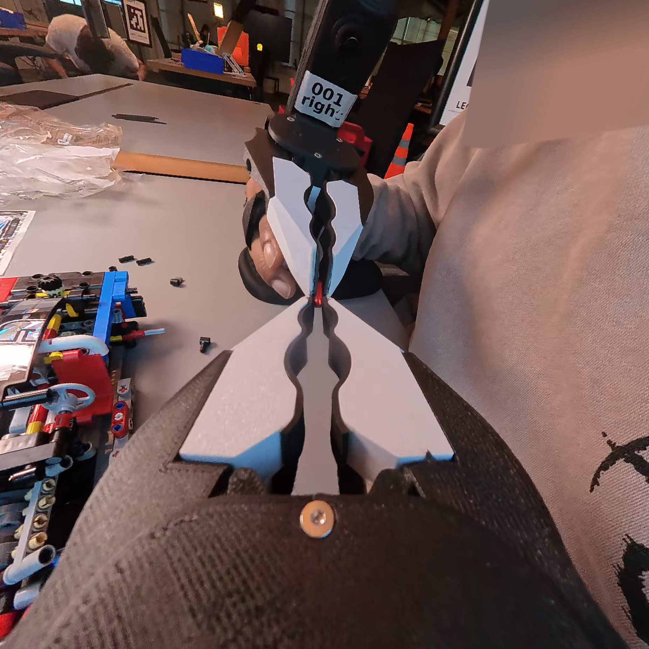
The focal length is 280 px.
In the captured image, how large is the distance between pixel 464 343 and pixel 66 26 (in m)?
3.195

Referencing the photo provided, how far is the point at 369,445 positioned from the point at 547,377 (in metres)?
0.156

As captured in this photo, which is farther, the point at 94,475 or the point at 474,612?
the point at 94,475

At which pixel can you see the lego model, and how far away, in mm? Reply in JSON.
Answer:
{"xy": [55, 353], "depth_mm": 172}

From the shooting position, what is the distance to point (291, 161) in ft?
0.624

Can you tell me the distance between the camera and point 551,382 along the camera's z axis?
0.543ft

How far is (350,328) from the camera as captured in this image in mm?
107

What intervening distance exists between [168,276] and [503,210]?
33.9cm

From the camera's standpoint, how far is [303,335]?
104mm

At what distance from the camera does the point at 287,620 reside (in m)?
0.039

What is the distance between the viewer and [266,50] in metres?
4.295

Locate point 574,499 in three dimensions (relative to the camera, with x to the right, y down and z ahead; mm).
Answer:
(134, 94, 154)

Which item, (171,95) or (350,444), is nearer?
(350,444)

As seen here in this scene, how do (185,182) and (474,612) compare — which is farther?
(185,182)

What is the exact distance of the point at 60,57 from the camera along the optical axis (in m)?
1.943

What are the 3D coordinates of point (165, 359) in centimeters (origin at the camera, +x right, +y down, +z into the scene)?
(-13.8, 3.0, 24.2)

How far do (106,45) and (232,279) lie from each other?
2.760 m

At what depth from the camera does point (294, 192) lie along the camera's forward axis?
0.174 meters
